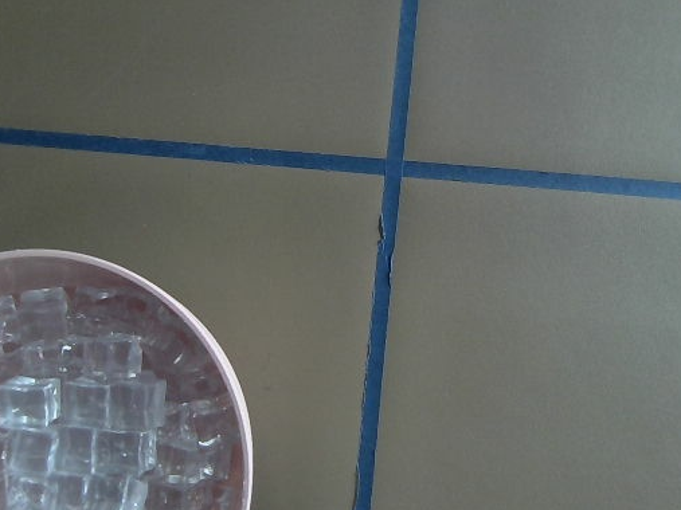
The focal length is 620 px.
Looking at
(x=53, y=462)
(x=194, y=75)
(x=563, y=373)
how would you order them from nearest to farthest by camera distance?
(x=53, y=462), (x=563, y=373), (x=194, y=75)

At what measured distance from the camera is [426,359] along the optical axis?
37.2cm

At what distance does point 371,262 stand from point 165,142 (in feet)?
0.484

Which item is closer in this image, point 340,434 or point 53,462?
point 53,462

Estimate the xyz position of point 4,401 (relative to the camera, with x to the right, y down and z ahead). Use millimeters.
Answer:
(-173, 76, 324)

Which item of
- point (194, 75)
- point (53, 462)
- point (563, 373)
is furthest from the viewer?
point (194, 75)

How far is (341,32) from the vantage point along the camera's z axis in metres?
0.384

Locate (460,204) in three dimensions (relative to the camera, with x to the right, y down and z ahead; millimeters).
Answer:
(72, -31, 374)

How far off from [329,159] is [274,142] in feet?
0.117

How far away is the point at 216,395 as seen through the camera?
324 millimetres

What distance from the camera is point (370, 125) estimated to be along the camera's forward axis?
380mm

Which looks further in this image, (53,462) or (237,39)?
(237,39)

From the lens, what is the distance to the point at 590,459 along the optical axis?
1.189 ft

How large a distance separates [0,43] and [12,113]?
4.6cm

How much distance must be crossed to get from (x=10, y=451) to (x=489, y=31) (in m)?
0.360

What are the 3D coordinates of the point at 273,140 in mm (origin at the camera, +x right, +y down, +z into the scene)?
(-41, -71, 384)

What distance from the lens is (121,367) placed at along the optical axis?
32.9cm

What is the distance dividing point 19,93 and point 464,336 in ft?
1.038

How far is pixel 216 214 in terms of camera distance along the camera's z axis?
0.384 meters

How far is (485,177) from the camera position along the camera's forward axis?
14.72 inches

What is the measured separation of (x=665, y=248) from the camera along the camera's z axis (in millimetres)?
364

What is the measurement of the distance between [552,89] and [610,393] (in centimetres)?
18.6
